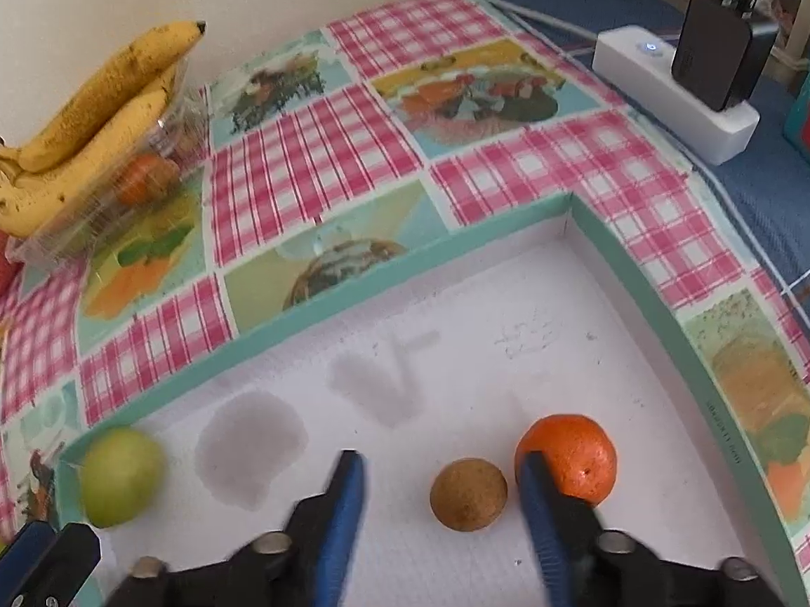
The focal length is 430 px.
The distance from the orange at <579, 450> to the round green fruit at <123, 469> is 0.178 m.
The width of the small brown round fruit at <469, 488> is 0.025 m.
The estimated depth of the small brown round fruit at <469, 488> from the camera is 0.134 m.
